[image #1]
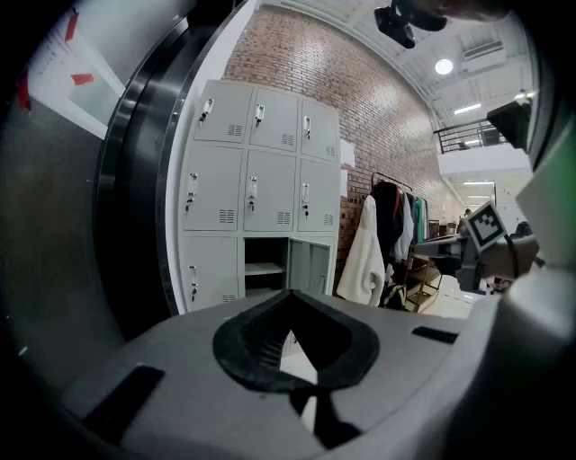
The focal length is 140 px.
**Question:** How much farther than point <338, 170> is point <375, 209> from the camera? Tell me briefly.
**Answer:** Depth difference is 307mm.

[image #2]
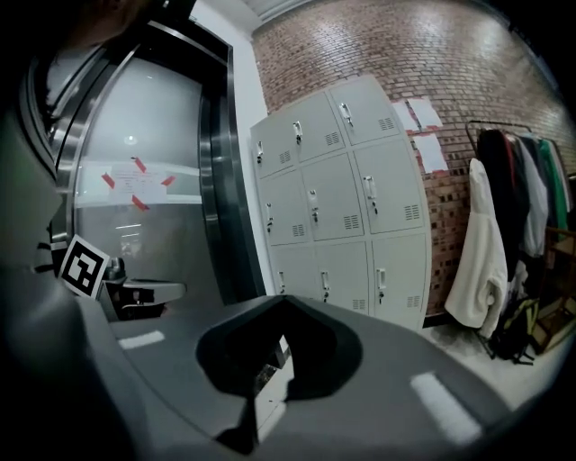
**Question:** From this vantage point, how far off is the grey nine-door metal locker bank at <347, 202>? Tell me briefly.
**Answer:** 623mm, roughly.

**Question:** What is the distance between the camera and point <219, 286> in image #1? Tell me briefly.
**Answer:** That's 601mm.

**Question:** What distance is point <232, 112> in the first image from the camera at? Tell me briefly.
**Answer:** Roughly 553mm from the viewpoint.

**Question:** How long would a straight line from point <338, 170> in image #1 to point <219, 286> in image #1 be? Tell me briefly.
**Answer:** Approximately 966mm.

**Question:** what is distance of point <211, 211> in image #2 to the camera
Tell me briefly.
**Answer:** Around 782mm.

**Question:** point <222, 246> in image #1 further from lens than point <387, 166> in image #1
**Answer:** no

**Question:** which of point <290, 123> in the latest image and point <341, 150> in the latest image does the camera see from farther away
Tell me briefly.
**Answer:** That would be point <290, 123> in the latest image.

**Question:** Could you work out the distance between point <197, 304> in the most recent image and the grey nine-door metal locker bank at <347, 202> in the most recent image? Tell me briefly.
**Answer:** The distance is about 965mm.

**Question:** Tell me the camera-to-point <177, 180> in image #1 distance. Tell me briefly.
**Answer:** 499mm from the camera.

